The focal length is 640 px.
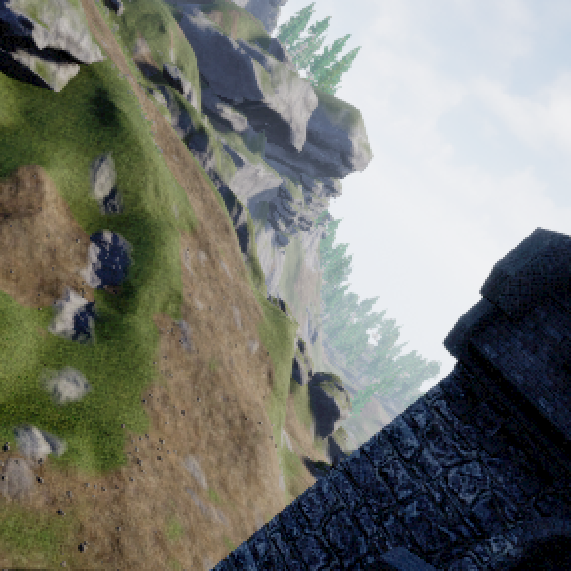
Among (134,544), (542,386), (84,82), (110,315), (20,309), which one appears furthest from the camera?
(84,82)

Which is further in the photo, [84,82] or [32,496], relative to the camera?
[84,82]

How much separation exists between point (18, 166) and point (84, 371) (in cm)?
1456

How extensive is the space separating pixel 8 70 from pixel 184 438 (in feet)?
94.1

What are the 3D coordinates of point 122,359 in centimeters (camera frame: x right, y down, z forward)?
(-906, 404, 3374)

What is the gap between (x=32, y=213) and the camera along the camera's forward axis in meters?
36.1

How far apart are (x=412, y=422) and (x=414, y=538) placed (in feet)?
7.92

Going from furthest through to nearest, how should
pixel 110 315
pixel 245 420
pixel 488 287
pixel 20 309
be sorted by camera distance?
1. pixel 245 420
2. pixel 110 315
3. pixel 20 309
4. pixel 488 287

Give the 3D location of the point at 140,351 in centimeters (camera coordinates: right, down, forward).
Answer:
(-835, 372, 3498)

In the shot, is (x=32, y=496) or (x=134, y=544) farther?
(x=134, y=544)

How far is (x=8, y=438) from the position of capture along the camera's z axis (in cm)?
2364

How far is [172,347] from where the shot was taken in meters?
37.7

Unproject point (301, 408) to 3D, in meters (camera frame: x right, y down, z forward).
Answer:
(1.13, 13.08, 68.45)

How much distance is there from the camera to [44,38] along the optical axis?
40.3 m

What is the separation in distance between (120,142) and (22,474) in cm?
2845

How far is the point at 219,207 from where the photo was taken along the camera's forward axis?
57305mm

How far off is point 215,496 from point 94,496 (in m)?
9.08

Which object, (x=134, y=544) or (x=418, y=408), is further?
(x=134, y=544)

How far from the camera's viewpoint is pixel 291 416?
6432cm

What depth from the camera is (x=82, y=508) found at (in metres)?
23.6

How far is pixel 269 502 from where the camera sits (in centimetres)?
3704

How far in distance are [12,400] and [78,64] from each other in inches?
1252

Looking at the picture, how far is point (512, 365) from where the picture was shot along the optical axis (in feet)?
45.1
